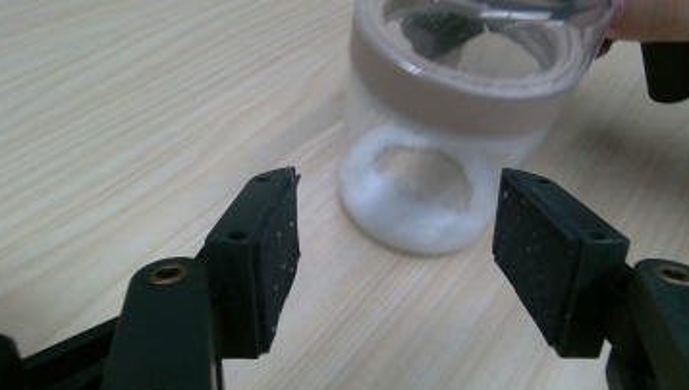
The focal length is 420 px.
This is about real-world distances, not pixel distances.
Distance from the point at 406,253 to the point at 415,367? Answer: The Euclidean distance from the point at 415,367 to the point at 406,253 measures 5.0 cm.
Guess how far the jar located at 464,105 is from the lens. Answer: The distance between the lens and the jar located at 464,105 is 14.1 cm.
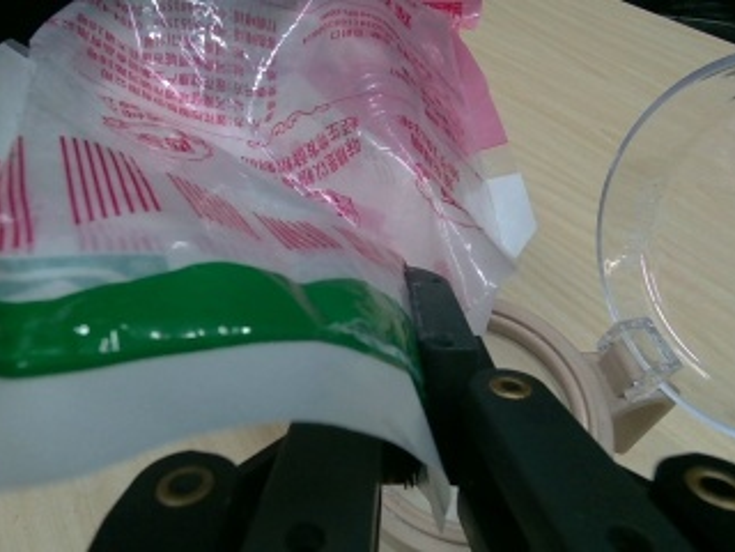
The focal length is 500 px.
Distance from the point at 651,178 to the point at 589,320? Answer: The Euclidean distance from the point at 589,320 to the point at 651,178 measures 14.6 cm.
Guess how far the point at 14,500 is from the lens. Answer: The distance between the lens and the point at 14,500 is 21.9 cm.
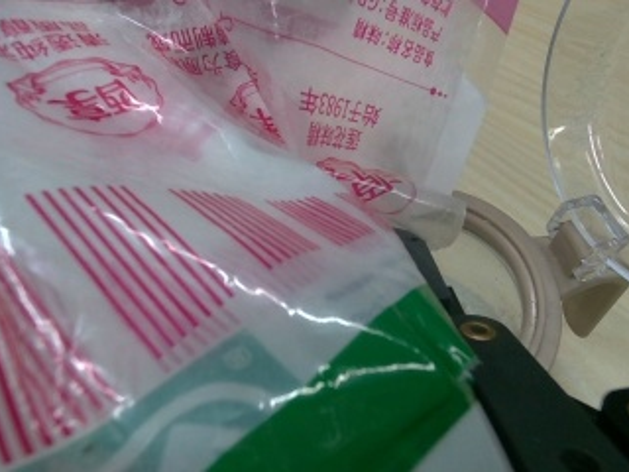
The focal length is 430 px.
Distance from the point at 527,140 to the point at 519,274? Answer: The Euclidean distance from the point at 519,274 to the point at 527,140 measures 17.2 cm.
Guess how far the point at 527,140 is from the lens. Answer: The distance between the lens and the point at 527,140 is 25.8 cm.
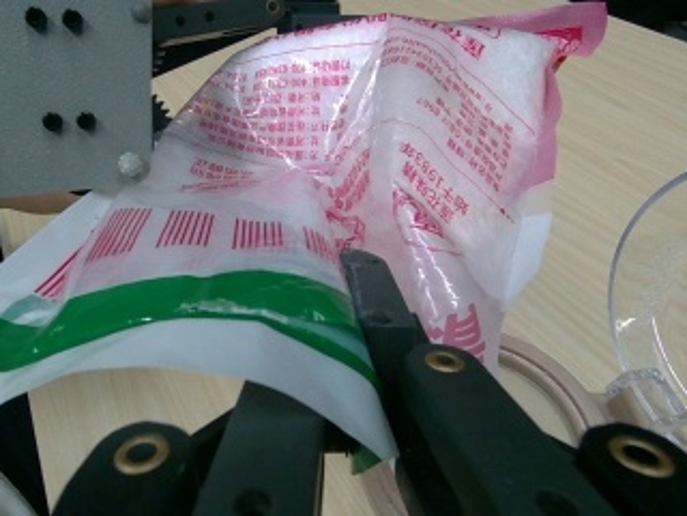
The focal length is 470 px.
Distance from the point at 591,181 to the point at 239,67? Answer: The Euclidean distance from the point at 239,67 to the point at 591,181 measures 28.5 cm.
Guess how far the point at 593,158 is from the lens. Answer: The distance between the lens and the point at 593,158 is 36.3 cm.
